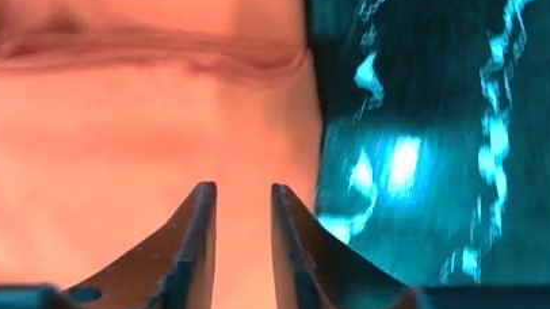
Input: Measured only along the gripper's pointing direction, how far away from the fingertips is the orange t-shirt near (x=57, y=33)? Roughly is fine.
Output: 0.06 m
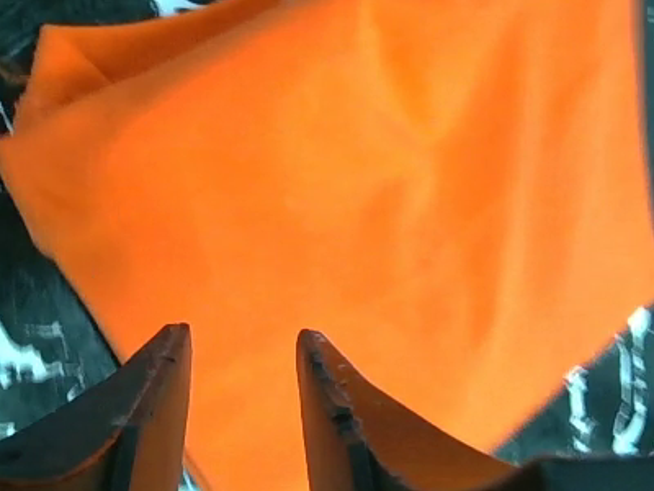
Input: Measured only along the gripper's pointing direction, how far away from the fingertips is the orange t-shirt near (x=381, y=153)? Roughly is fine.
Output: 0.07 m
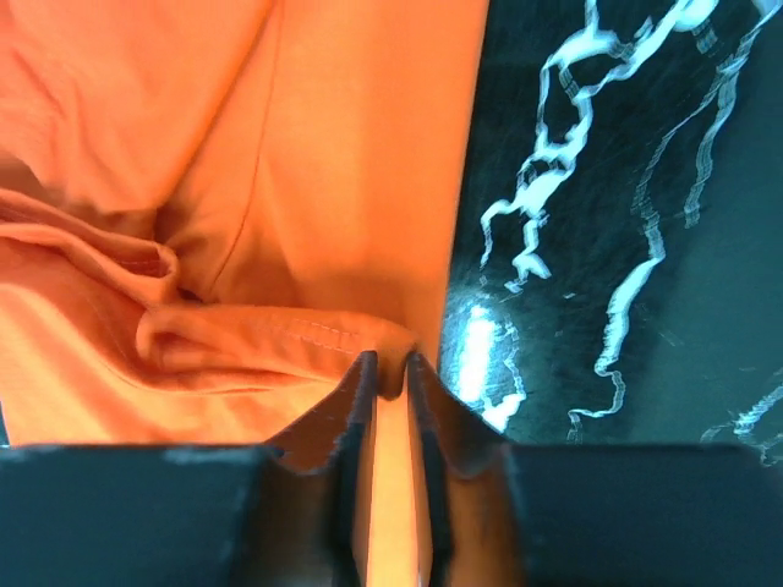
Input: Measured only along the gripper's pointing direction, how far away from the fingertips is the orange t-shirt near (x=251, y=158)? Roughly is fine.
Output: 0.07 m
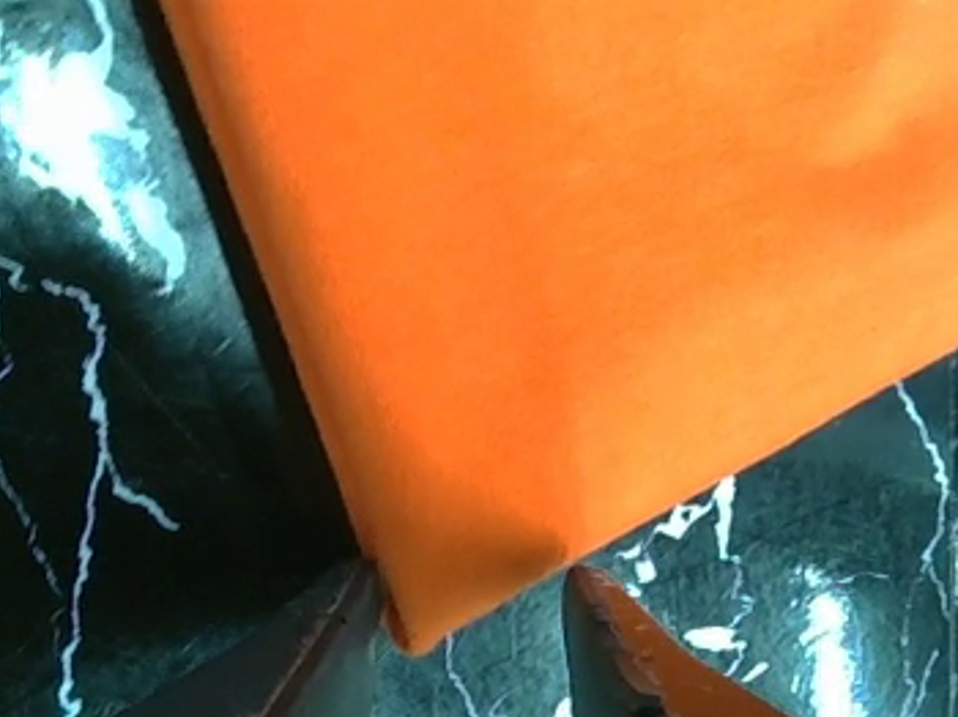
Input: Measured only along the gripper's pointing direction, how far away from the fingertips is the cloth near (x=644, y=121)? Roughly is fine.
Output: 0.04 m
